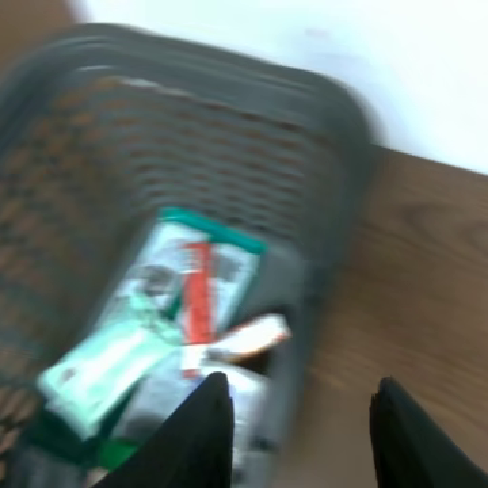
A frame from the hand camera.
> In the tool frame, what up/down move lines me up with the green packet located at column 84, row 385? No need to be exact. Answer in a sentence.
The gripper's vertical error to the green packet located at column 84, row 385, expressed in its own frame, is 26 centimeters down.
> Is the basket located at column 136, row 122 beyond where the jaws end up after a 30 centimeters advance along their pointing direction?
Yep
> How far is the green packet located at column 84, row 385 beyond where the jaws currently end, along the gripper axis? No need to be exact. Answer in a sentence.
The fingertips would draw level with the green packet located at column 84, row 385 after a forward move of 27 centimeters.
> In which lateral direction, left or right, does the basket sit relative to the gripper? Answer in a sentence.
Measured against the claw, the basket lies left.
